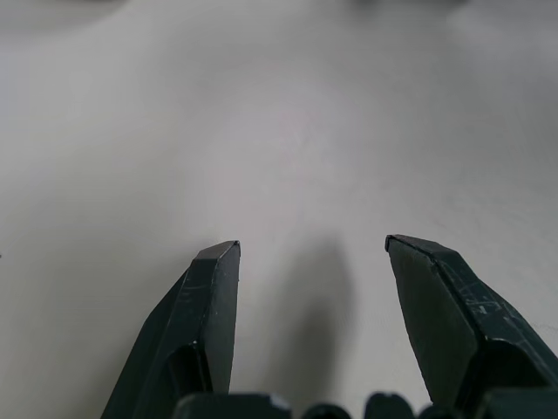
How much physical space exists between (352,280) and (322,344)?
0.077ft

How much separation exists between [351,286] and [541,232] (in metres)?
0.08

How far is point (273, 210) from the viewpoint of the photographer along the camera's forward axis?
0.13 meters

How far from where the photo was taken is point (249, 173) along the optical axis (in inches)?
5.44

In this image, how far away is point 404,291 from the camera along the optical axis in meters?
0.10

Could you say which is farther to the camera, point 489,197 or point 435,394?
point 489,197

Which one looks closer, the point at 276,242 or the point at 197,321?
the point at 197,321

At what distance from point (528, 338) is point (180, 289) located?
0.07m

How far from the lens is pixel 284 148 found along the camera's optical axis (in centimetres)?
14.5

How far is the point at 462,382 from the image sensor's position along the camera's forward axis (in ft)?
0.21

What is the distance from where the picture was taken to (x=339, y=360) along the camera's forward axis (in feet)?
0.35

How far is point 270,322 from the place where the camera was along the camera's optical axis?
0.11 m

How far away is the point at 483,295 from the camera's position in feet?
0.22

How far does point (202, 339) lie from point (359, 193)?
9.2 cm

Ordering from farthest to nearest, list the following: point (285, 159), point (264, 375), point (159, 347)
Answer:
point (285, 159), point (264, 375), point (159, 347)

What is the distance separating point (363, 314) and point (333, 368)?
0.063ft

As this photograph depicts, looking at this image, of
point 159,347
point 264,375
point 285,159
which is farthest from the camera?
point 285,159

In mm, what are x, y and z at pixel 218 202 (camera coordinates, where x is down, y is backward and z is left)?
(-3, -131, 23)

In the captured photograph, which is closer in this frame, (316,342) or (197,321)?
(197,321)

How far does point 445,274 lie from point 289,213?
0.221ft

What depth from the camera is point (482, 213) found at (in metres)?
0.13

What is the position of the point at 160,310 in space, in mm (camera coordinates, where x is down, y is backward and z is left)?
(20, -69, 24)

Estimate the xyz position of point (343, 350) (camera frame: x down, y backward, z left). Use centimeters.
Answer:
(4.3, -10.7, -1.9)
